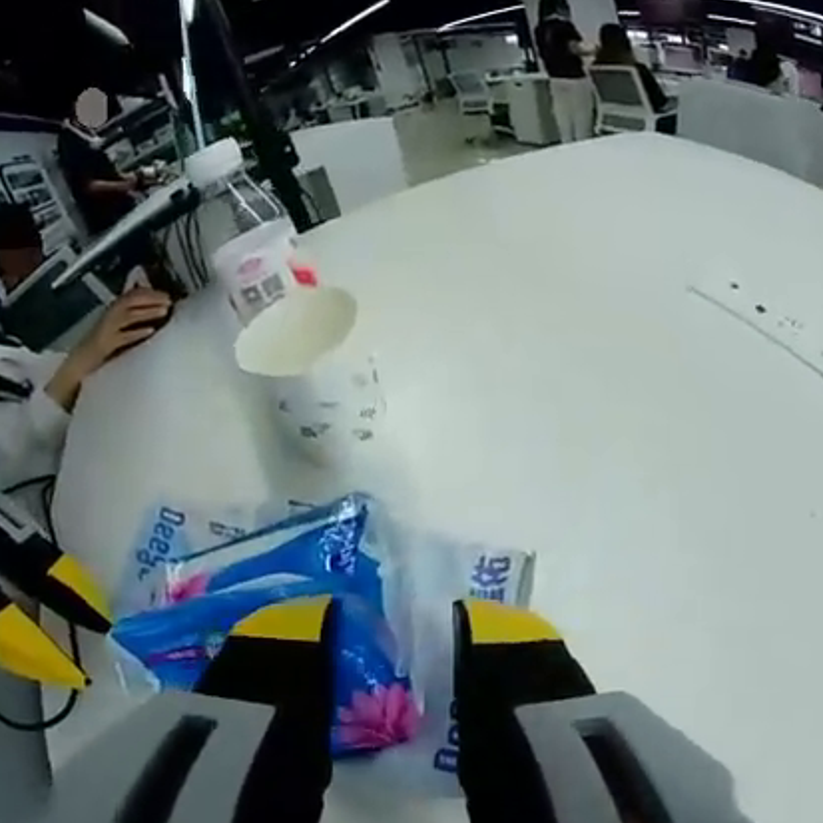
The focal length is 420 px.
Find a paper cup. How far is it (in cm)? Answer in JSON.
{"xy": [321, 381], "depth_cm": 18.0}
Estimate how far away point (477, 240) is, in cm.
38.6
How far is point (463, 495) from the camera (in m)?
0.199
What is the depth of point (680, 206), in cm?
35.6
